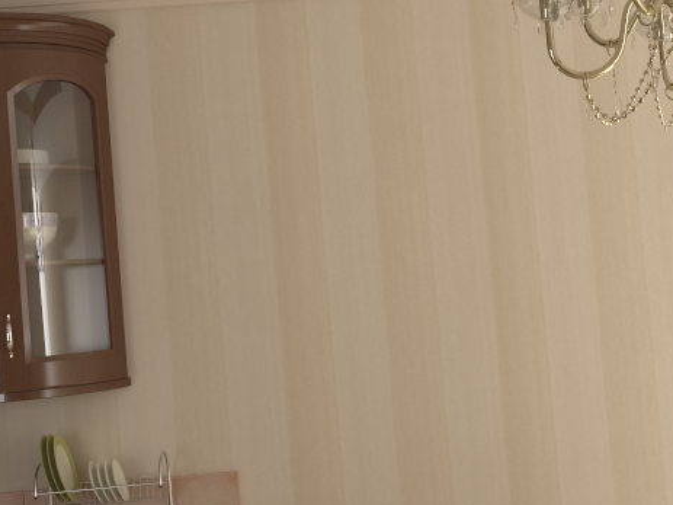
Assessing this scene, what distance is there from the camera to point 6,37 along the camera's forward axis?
348cm

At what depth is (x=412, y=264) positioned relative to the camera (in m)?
3.76

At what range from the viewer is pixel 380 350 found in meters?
3.75

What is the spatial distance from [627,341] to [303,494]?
3.43 ft

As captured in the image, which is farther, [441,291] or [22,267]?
[441,291]

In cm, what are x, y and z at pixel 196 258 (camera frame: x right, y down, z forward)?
(-40, 2, 375)

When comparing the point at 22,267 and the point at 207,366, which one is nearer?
the point at 22,267

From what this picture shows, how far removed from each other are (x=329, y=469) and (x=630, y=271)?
1053mm

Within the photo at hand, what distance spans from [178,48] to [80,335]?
2.89 feet

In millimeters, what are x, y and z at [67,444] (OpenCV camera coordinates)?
(-763, 545, 3732)

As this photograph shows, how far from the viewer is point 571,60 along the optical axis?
379 cm

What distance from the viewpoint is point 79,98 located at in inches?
142

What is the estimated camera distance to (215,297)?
3.75 meters

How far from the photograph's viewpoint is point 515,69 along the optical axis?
3782 mm

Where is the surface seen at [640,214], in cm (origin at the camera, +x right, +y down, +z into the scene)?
(90, -11, 377)

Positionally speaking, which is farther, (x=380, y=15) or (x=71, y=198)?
(x=380, y=15)

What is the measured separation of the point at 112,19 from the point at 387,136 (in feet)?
2.84

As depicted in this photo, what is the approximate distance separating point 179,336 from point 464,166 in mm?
963

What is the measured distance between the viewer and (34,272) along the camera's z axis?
11.4 feet

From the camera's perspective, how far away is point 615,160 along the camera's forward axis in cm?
377

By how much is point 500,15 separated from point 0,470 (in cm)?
195
